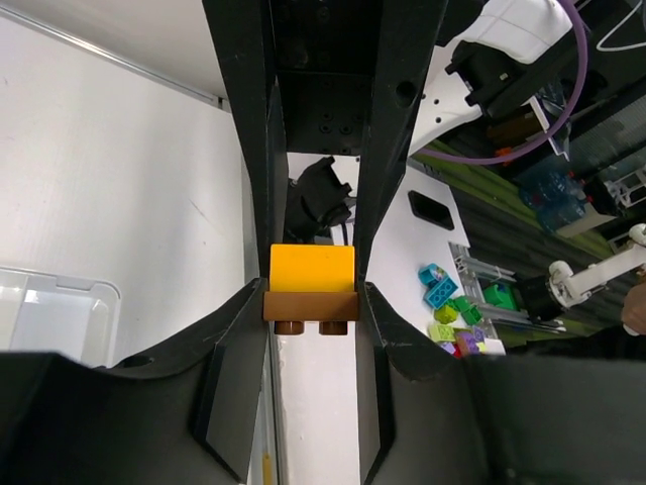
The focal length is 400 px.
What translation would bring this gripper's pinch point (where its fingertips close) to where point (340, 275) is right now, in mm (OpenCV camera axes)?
(13, -6, 2)

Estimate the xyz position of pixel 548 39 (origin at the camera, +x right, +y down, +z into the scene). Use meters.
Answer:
(0.220, -0.201, 0.383)

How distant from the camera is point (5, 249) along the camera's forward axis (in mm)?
399

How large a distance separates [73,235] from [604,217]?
4.501 meters

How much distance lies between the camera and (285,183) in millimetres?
189

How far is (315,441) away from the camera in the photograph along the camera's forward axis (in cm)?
50.2

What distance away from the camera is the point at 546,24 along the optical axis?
361 millimetres

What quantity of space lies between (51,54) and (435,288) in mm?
740

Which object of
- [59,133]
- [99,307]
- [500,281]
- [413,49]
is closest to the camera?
[413,49]

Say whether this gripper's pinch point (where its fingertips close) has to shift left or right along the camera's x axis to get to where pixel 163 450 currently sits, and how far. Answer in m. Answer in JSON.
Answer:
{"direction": "left", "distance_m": 0.019}

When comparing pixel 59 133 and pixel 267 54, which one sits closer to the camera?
pixel 267 54

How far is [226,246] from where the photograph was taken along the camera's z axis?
0.571m

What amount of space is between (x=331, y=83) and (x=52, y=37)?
0.601 metres

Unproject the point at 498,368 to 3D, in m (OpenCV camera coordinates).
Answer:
(0.015, 0.010, 0.033)

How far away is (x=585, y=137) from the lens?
3.581 metres

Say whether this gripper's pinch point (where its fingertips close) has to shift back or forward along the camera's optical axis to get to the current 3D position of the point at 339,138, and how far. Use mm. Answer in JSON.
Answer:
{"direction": "forward", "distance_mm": 47}

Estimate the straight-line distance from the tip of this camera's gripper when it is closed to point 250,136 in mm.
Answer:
62

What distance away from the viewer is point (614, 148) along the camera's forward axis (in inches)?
143.21

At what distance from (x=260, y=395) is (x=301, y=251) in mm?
396

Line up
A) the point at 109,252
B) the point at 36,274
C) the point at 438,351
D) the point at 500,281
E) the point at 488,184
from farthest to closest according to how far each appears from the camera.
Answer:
the point at 488,184 > the point at 500,281 > the point at 109,252 > the point at 36,274 > the point at 438,351

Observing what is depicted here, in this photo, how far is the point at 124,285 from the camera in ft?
1.493

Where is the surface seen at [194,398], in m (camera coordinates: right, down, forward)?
(-0.022, 0.026, 0.067)

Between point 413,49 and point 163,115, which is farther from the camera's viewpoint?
point 163,115

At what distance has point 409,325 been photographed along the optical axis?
0.326 feet

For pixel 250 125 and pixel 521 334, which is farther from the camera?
pixel 521 334

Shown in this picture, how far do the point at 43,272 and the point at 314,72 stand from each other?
0.391 metres

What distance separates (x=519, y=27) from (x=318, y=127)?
0.273 metres
